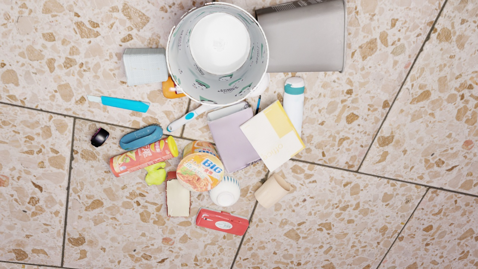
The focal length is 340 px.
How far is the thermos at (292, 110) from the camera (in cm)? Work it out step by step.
Edge pixels: (302, 78), (298, 134)
Real size parallel to the image plane ≈ 18.0 cm
Size in the image = sqrt((302 - 298)^2 + (134 - 78)^2) = 56 px
Depth = focal length * real size / size in the image = 340 * 18.0 / 56 = 109.3 cm
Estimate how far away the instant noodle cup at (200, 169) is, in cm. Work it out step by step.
Edge pixels: (199, 140), (199, 191)
Real size parallel to the image plane ≈ 16.9 cm
Size in the image = 191 - 140 = 51 px
Depth = focal length * real size / size in the image = 340 * 16.9 / 51 = 112.7 cm
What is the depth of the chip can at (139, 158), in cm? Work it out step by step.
Edge pixels: (110, 168), (176, 145)
Real size parallel to the image plane ≈ 22.8 cm
Size in the image = sqrt((176 - 110)^2 + (168 - 145)^2) = 70 px
Depth = focal length * real size / size in the image = 340 * 22.8 / 70 = 110.7 cm
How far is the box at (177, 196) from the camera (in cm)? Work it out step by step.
Edge pixels: (175, 171), (175, 217)
Real size parallel to the image plane ≈ 16.1 cm
Size in the image = 217 - 171 = 46 px
Depth = focal length * real size / size in the image = 340 * 16.1 / 46 = 119.0 cm
